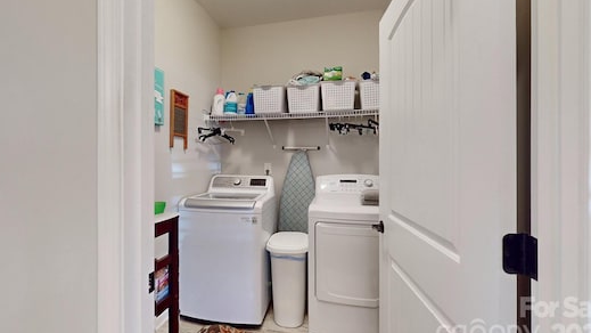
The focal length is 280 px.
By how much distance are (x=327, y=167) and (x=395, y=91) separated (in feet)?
4.90

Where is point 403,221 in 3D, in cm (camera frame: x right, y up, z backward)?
(41, -21, -113)

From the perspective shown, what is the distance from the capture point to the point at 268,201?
2215 mm

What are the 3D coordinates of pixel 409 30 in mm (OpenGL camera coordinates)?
(419, 510, -1069)

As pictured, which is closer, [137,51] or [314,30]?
[137,51]

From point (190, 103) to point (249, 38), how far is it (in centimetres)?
101

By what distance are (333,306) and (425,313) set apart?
1026 millimetres

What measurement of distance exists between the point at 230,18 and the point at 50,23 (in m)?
2.25

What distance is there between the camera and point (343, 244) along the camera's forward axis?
1833 mm

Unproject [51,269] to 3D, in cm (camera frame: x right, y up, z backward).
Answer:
(-60, -25, -65)

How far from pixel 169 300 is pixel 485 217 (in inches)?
52.9

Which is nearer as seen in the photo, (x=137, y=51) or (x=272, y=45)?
(x=137, y=51)

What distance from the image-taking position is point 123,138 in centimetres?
60

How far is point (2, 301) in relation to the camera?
697mm

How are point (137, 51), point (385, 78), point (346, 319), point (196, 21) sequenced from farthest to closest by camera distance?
point (196, 21)
point (346, 319)
point (385, 78)
point (137, 51)

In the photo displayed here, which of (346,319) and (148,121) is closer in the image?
(148,121)

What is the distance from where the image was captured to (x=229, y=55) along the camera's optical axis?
281 centimetres

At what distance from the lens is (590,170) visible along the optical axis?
0.52m

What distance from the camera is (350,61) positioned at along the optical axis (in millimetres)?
2630

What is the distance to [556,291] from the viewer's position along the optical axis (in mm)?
569

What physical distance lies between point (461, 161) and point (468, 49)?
0.28 metres

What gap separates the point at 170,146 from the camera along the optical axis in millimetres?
1992

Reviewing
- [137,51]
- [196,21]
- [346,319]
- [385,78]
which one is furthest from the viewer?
[196,21]
